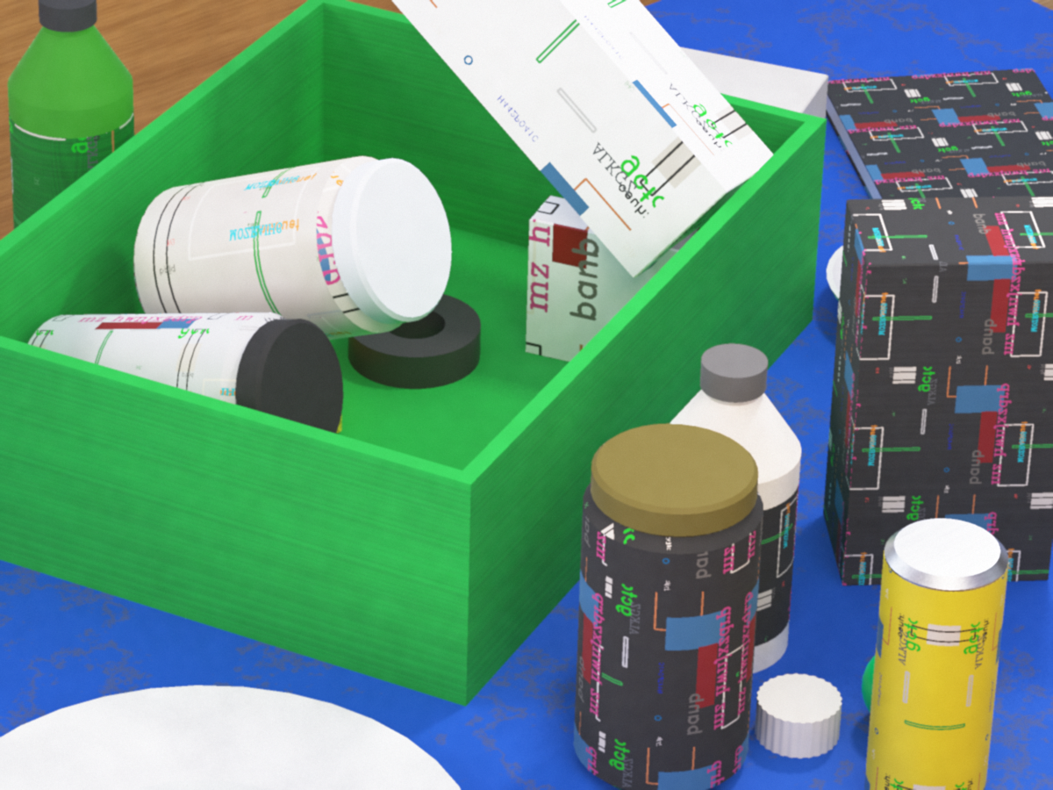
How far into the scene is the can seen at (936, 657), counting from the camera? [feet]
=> It's about 5.8 feet away.
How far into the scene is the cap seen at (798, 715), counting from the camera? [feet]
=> It's about 6.1 feet away.
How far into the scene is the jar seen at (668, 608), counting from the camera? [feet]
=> It's about 5.8 feet away.
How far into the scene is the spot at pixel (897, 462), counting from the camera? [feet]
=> It's about 6.4 feet away.
